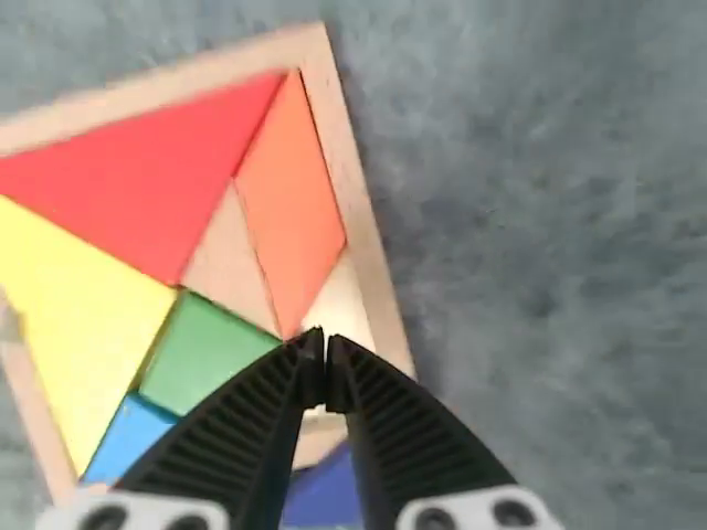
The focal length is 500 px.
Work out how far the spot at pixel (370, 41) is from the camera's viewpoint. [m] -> 0.141 m
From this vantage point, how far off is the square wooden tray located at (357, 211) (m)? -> 0.141 m
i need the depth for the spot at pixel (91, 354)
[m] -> 0.149 m
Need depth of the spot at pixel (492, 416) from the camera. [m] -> 0.153 m
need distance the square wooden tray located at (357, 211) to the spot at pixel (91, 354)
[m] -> 0.090 m
